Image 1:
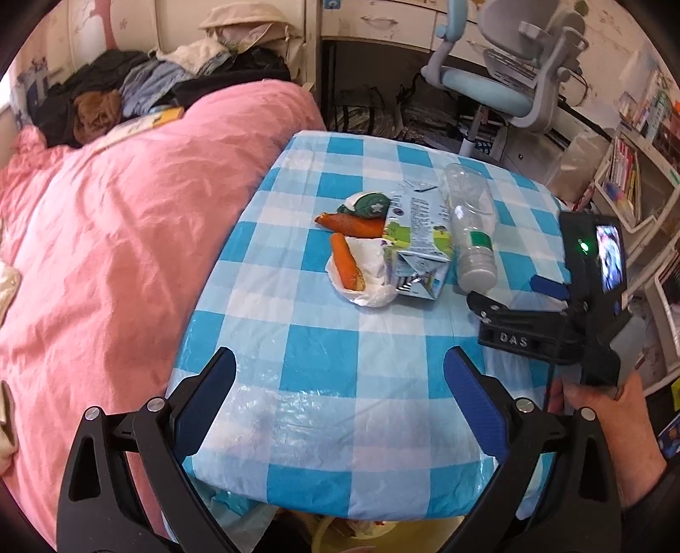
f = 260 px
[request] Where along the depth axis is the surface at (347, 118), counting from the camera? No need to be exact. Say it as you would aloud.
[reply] One hundred eleven centimetres.
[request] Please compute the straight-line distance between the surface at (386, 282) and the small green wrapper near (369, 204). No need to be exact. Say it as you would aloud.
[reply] Eight centimetres.
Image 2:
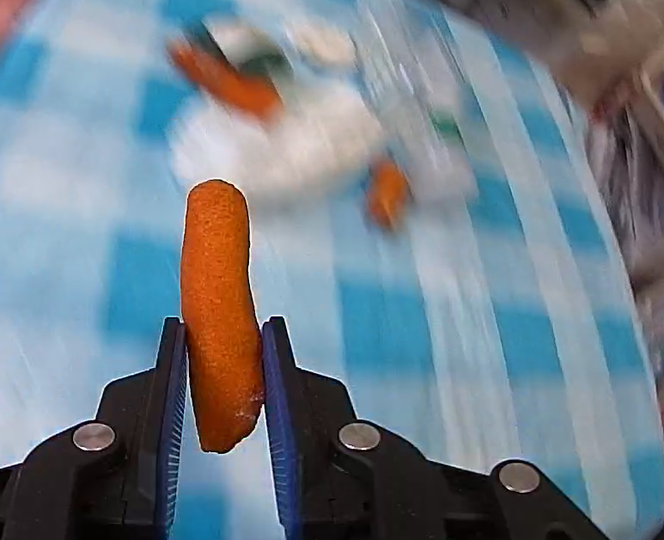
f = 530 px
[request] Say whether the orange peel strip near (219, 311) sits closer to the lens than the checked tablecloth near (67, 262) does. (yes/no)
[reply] Yes.
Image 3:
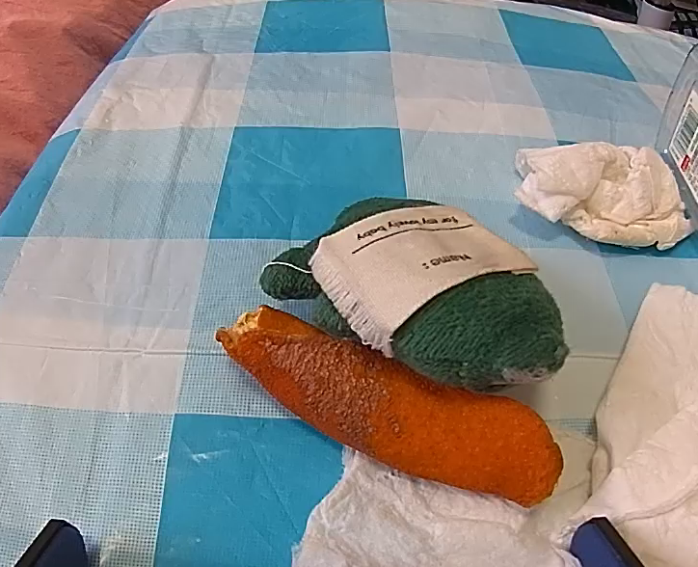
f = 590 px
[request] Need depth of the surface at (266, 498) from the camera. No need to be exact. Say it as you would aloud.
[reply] Eleven centimetres.
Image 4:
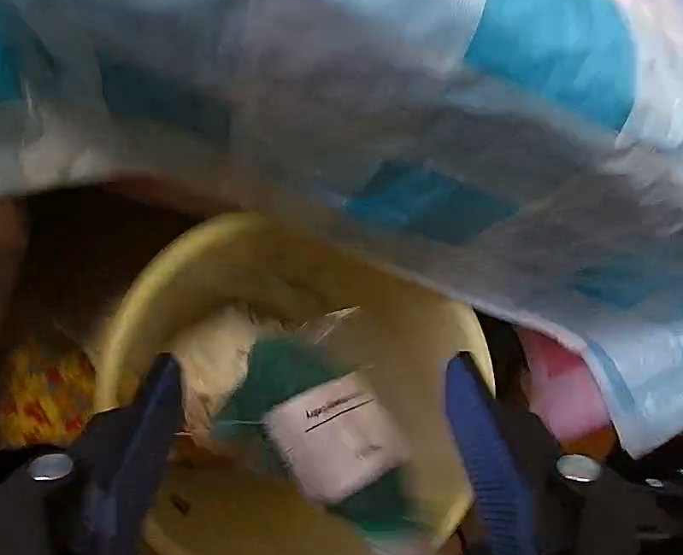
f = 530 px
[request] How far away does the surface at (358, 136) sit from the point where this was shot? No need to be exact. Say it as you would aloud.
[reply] Eighteen centimetres.
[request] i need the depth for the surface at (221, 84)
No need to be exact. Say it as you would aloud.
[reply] Seventeen centimetres.
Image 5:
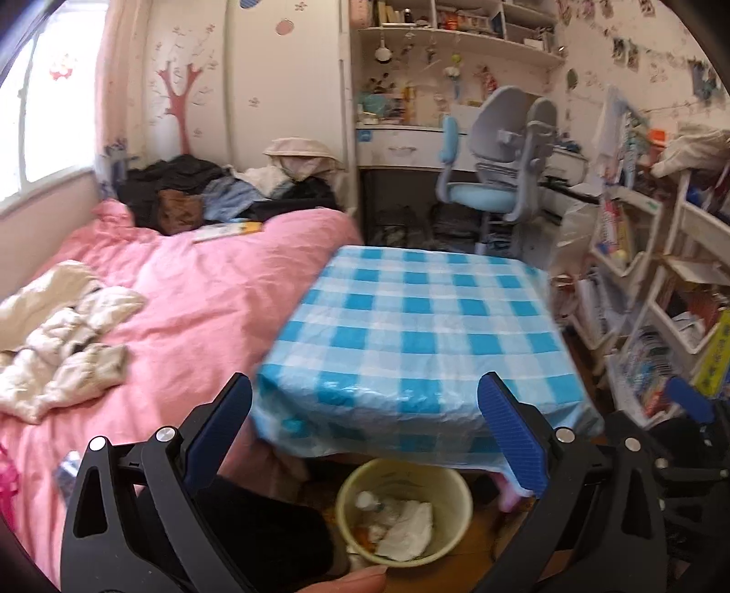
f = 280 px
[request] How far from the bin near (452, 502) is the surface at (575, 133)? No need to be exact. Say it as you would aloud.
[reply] One hundred eighty-one centimetres.
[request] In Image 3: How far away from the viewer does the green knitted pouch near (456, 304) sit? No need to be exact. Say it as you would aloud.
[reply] Ten centimetres.
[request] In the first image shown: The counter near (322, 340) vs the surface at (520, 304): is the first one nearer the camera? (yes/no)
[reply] Yes.
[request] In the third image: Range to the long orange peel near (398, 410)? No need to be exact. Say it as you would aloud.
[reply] Eleven centimetres.
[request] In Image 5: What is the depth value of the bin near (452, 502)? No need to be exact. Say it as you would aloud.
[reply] Forty-one centimetres.
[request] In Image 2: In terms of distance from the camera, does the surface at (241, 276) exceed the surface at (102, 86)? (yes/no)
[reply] No.
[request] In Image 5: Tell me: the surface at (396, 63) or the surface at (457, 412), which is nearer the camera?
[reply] The surface at (457, 412).
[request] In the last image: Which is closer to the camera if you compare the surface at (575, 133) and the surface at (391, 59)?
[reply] The surface at (575, 133).
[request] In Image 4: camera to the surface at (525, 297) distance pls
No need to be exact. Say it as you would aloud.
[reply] Twenty-nine centimetres.
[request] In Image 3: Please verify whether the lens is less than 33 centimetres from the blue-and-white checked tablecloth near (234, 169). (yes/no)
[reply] Yes.
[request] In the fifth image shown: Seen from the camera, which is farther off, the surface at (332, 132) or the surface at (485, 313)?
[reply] The surface at (332, 132).
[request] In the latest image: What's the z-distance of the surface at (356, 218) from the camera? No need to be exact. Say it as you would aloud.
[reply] One hundred thirty-five centimetres.
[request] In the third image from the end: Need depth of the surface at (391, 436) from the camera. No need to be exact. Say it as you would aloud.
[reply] Eleven centimetres.
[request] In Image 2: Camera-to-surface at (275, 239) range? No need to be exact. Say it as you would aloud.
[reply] Twenty-six centimetres.
